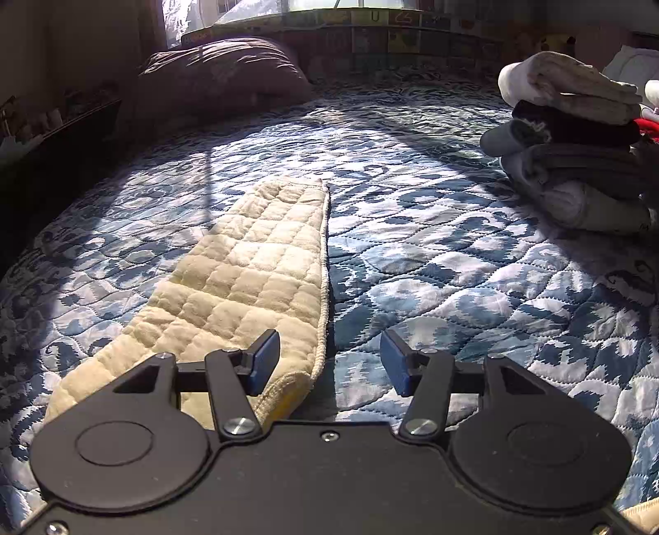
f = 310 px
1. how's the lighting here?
Strong sunlight with deep shadows
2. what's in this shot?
A dark two-jaw gripper faces a bed with a patterned quilted cover, where a folded cream quilted cloth lies in front, a stack of folded fabric sits on the right and a pillow is at the back left.
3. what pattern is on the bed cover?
It has a blue and white abstract print with wavy quilting stitches.
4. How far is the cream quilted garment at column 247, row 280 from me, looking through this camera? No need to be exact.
Approximately 26cm
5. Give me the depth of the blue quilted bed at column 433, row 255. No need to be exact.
Approximately 28cm
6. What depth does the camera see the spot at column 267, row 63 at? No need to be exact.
Approximately 87cm
